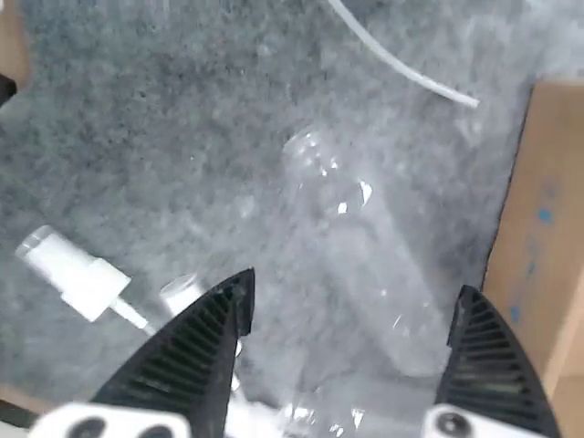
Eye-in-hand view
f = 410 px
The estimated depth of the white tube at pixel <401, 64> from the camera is 17 centimeters.
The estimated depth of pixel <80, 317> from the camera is 20 centimeters.
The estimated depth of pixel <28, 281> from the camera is 19 centimeters.
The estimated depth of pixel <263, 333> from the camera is 21 centimeters.
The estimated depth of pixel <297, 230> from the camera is 20 centimeters.
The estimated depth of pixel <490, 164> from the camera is 19 centimeters.
